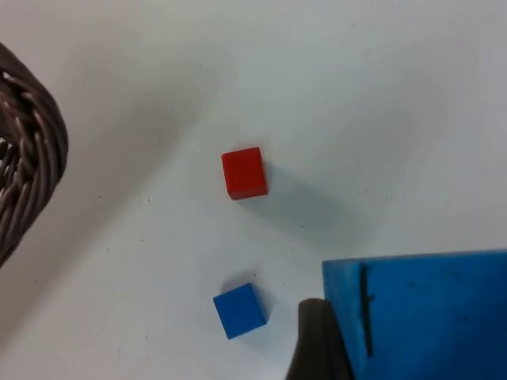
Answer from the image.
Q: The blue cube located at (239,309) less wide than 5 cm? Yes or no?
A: Yes
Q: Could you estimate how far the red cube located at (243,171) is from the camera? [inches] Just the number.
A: 13.7
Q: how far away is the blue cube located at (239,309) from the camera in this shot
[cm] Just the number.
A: 32.8
